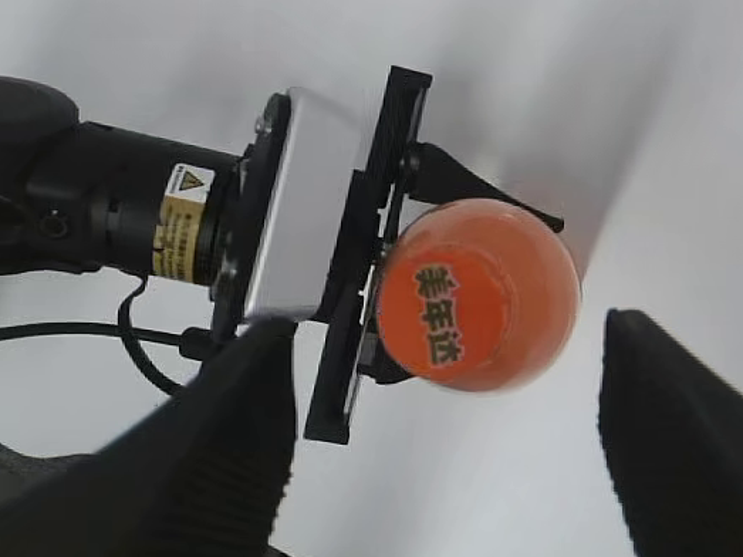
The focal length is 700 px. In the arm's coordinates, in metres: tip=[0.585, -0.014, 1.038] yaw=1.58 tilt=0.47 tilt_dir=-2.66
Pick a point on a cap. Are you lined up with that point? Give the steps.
Cap: pixel (442, 306)
Where the gripper would land: (478, 337)
Offset right in the image ≈ -0.008 m
Offset up in the image ≈ 0.006 m
Image right, in the arm's axes = (cos(yaw), sin(yaw)) = (cos(1.58), sin(1.58)) = (-0.009, 1.000)
Image up, in the arm's axes = (-sin(yaw), cos(yaw)) = (-1.000, -0.009)
Move = offset right × image right + offset up × image up = -0.008 × (-0.009, 1.000) + 0.006 × (-1.000, -0.009) = (-0.006, -0.008) m
Target = tip + move = (0.585, -0.014) + (-0.006, -0.008) = (0.579, -0.022) m
Length of the move = √((-0.006)² + (-0.008)²) = 0.010 m
Lined up (within 0.02 m)? 0.010 < 0.02, so yes
